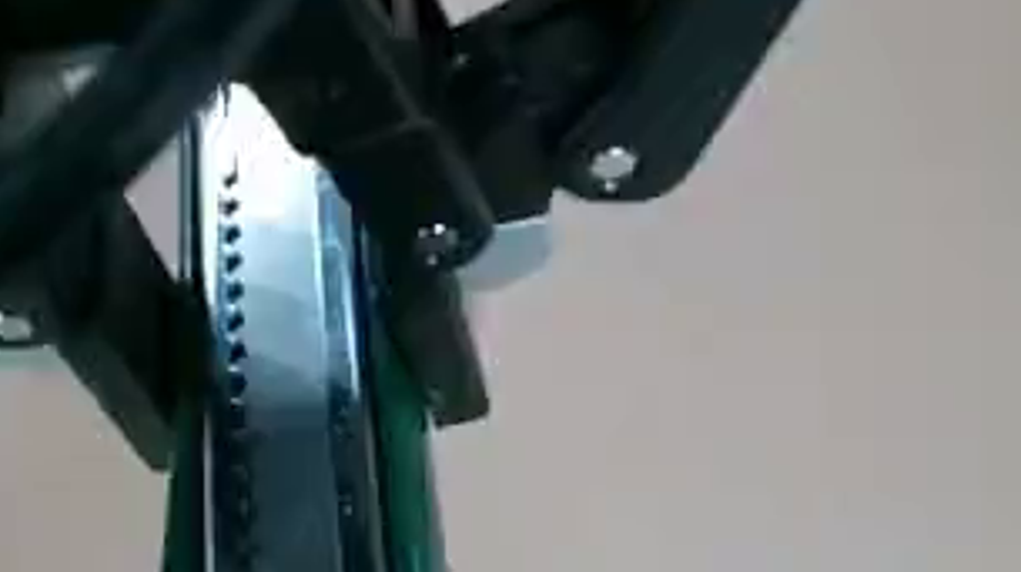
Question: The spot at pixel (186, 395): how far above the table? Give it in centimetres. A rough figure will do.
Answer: 41

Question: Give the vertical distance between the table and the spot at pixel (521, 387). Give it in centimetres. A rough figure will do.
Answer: 0

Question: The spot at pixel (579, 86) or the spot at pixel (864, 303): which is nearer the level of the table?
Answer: spot at pixel (864, 303)

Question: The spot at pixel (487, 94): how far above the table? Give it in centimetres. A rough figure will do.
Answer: 45

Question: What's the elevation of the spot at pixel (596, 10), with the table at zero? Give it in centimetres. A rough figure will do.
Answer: 45

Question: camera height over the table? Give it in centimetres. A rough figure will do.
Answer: 56

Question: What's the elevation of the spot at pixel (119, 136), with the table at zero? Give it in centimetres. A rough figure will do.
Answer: 47

